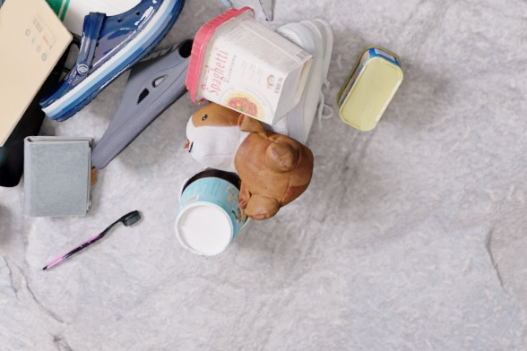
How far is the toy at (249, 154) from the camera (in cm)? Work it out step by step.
Edge pixels: (206, 104), (293, 200)
True size parallel to the image plane ≈ 17.1 cm
Apparent size = √((293 - 206)² + (200 - 104)²) = 130 px
Focal length ≈ 820 px
Depth = focal length × true size / apparent size = 820 × 17.1 / 130 = 107.9 cm
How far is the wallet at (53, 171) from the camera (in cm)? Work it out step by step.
Edge pixels: (57, 136), (57, 217)
True size parallel to the image plane ≈ 12.0 cm
Apparent size = 217 - 136 = 81 px
Depth = focal length × true size / apparent size = 820 × 12.0 / 81 = 121.5 cm
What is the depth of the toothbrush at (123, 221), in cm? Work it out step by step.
Edge pixels: (42, 267), (142, 214)
True size parallel to the image plane ≈ 17.2 cm
Apparent size = √((142 - 42)² + (267 - 214)²) = 113 px
Depth = focal length × true size / apparent size = 820 × 17.2 / 113 = 124.8 cm
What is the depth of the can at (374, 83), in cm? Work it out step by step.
Edge pixels: (391, 52), (348, 125)
True size parallel to the image plane ≈ 11.1 cm
Apparent size = √((391 - 348)² + (125 - 52)²) = 85 px
Depth = focal length × true size / apparent size = 820 × 11.1 / 85 = 107.1 cm
